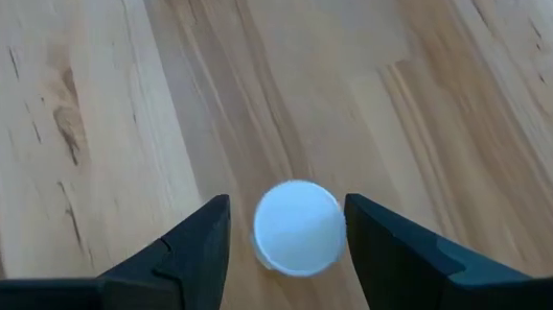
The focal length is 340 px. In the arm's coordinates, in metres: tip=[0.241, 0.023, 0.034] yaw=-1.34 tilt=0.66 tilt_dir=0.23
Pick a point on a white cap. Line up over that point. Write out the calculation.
White cap: at (298, 227)
Going straight down, the gripper lands at: (293, 207)
Gap right in the picture: about 0.000 m
Gap up in the picture: about -0.007 m
Picture right, in the arm's axes = (cos(yaw), sin(yaw)) = (cos(-1.34), sin(-1.34)) = (0.229, -0.973)
Picture up, in the arm's axes = (-sin(yaw), cos(yaw)) = (0.973, 0.229)
Move = gap right * picture right + gap up * picture up = 0.000 * (0.229, -0.973) + (-0.007) * (0.973, 0.229) = (-0.007, -0.002) m
New position = tip + move = (0.241, 0.023) + (-0.007, -0.002) = (0.234, 0.021) m
Length of the move = sqrt((-0.007)^2 + (-0.002)^2) = 0.007 m
Lined up already (within 0.02 m)? 0.007 < 0.02, so yes
